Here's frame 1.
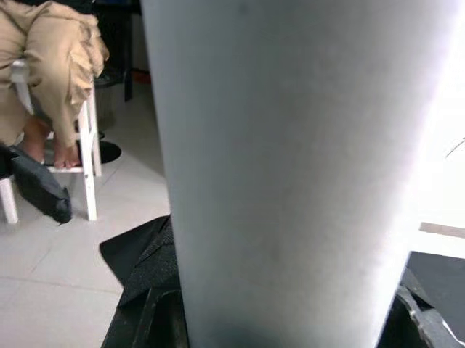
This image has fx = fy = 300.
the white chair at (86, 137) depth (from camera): 128.3 cm
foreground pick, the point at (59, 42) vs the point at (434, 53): The point at (434, 53)
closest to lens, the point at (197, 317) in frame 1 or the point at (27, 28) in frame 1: The point at (197, 317) in frame 1
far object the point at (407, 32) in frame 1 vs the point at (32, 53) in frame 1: The point at (32, 53) in frame 1
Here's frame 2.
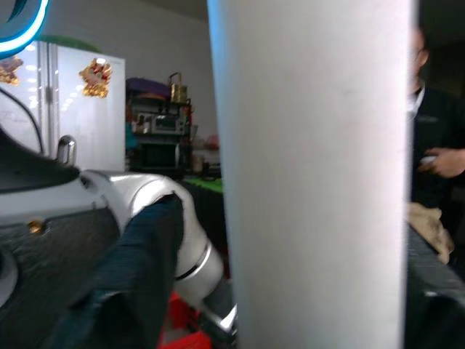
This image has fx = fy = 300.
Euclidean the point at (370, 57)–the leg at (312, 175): 2.3 cm
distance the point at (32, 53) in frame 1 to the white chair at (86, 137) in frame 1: 41.5 cm
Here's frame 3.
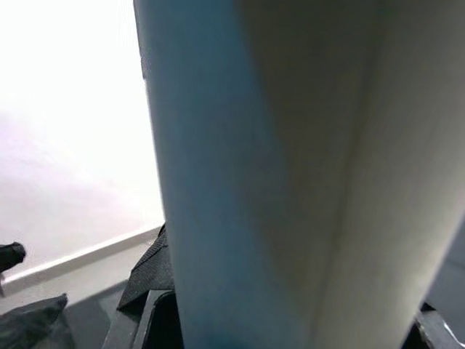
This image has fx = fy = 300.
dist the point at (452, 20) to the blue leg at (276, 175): 3.4 cm
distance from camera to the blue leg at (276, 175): 4.7 cm
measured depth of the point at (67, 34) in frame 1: 100.8 cm
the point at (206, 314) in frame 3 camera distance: 6.2 cm
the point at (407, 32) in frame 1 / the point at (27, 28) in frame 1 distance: 132.4 cm
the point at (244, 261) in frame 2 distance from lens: 6.5 cm
